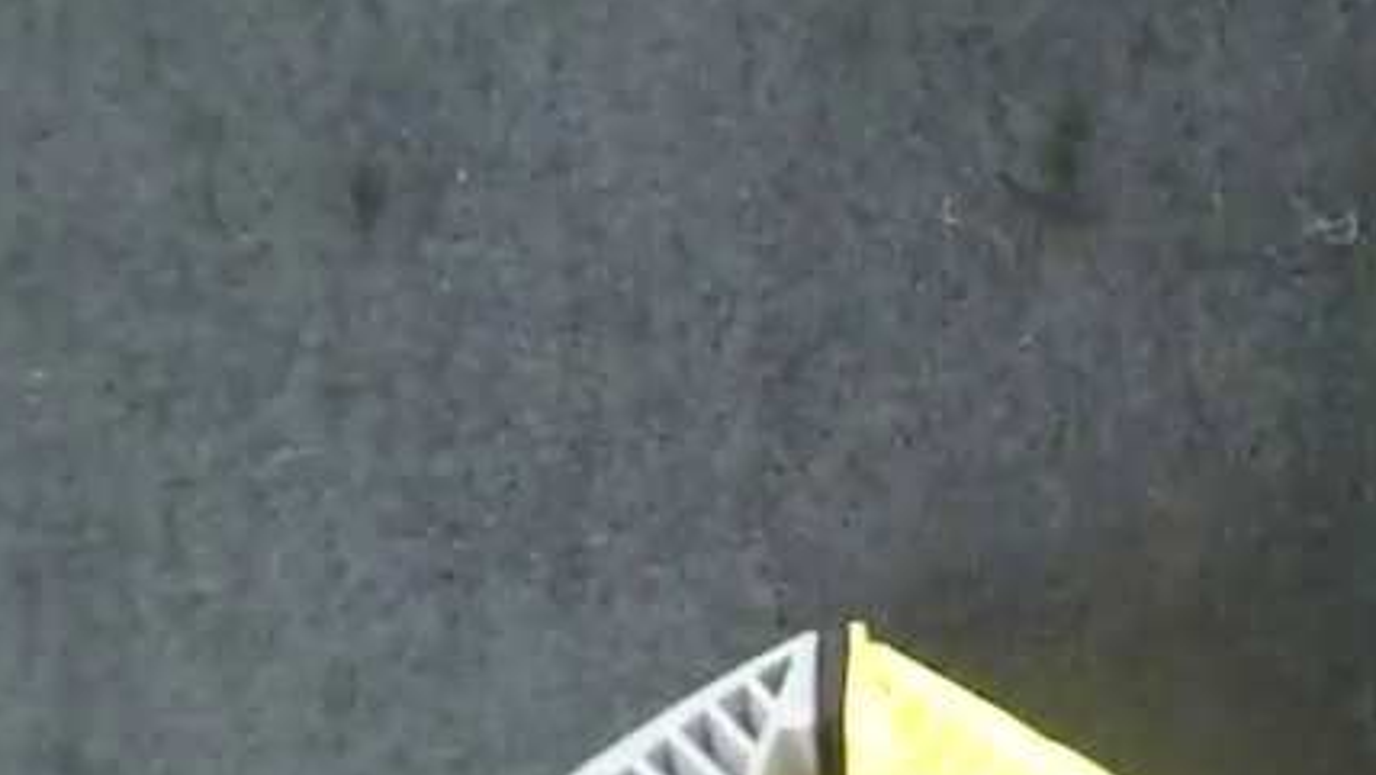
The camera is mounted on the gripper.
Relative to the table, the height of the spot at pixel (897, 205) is 0.0 inches.
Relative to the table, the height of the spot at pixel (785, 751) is 1.0 inches.
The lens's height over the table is 5.3 inches.
